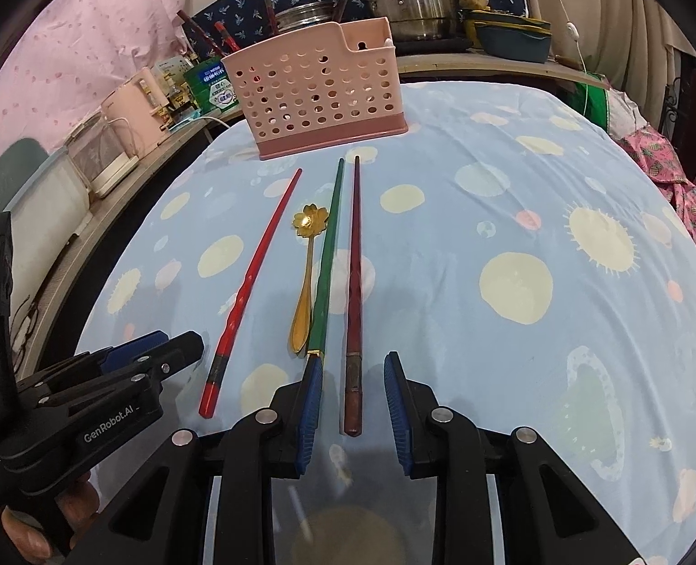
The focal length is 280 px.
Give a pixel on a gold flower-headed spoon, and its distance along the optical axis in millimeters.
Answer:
(301, 322), 155 millimeters

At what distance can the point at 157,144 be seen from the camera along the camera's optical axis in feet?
1.93

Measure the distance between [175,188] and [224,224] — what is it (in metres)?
0.21

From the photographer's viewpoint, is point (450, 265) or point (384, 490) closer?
point (384, 490)

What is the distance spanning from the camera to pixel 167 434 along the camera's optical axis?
13.2 cm

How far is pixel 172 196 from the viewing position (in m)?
0.34

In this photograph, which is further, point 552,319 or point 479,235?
point 479,235

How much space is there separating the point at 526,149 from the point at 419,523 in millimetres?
306

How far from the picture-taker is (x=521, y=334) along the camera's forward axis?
12.1cm

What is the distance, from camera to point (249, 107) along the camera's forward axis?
0.873 ft

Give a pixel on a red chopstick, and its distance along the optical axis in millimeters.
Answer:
(247, 284), 186 millimeters

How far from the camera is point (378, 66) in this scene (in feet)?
0.75

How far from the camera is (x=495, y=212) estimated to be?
0.17 m

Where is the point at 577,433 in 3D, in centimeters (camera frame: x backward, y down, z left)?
(-8.2, 6.8, -10.5)

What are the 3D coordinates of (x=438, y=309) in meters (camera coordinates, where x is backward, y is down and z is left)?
(-0.142, 0.014, -0.048)

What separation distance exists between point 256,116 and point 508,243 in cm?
29.4

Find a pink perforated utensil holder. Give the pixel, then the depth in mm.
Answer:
(317, 106), 262 mm

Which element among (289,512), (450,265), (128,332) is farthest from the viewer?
(128,332)

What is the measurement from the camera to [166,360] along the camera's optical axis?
12.0 cm

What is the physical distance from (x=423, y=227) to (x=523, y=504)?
6.51 inches

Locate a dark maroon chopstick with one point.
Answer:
(353, 297)

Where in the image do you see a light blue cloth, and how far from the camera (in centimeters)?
[533, 260], 14.4 centimeters
